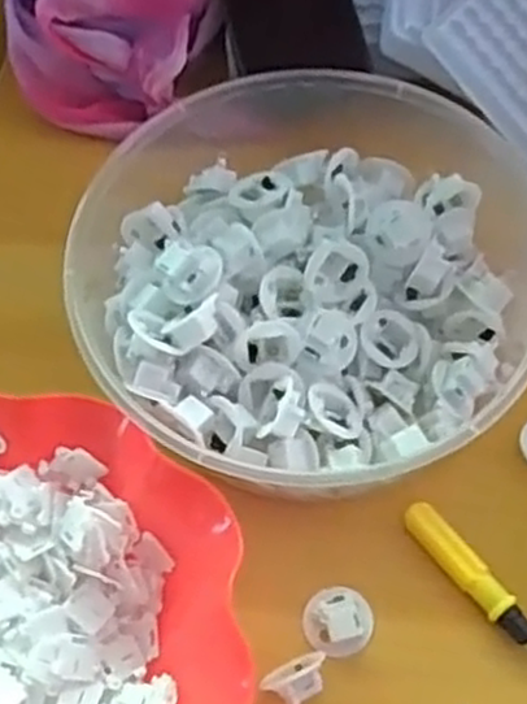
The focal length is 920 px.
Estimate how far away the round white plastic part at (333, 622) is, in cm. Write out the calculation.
Opposite edges: (302, 622), (374, 622)
Physical span ~ 3.4 cm
Apparent span = 374 - 302 = 72 px
Depth = focal length * physical span / apparent span = 920 * 3.4 / 72 = 43.4 cm
